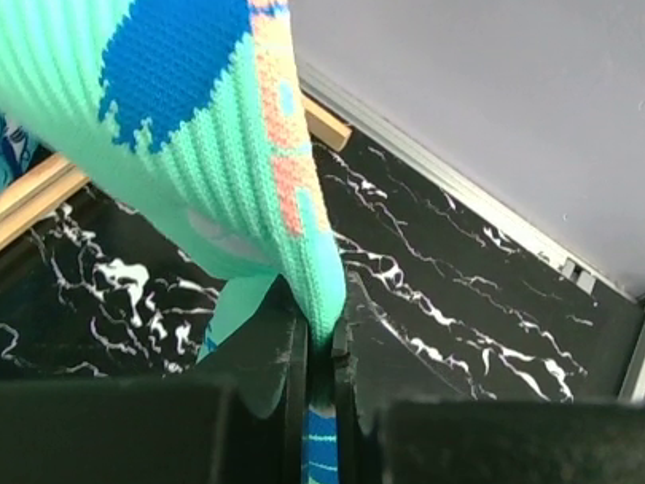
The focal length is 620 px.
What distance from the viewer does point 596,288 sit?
0.60 meters

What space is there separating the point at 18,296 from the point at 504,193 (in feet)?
1.55

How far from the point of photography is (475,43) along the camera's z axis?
56.3 centimetres

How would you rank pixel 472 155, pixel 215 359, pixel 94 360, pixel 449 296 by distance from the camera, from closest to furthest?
pixel 215 359 < pixel 94 360 < pixel 449 296 < pixel 472 155

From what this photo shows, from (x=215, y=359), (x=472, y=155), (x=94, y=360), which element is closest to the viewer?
(x=215, y=359)

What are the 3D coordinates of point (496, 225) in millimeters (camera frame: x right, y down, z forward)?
(168, -17, 599)

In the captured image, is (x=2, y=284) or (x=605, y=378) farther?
(x=605, y=378)

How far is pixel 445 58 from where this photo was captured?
0.59 meters

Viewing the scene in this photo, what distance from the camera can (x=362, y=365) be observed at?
0.09 metres

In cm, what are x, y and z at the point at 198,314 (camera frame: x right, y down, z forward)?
(-9.4, 5.4, 47.7)

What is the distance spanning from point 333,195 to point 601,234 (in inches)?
11.24

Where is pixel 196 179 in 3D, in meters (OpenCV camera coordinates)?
(-0.023, -0.011, 0.111)

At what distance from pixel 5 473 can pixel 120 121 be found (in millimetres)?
88

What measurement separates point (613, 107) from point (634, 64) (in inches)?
1.79

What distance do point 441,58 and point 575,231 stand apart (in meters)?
0.23

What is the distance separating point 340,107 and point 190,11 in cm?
55.7

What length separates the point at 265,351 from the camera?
0.10 metres

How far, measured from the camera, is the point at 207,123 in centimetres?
10.3

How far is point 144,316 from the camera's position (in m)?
0.47

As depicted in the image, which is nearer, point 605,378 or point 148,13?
point 148,13

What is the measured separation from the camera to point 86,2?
10.2 cm

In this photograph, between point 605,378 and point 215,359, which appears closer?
point 215,359

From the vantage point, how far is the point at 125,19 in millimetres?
101
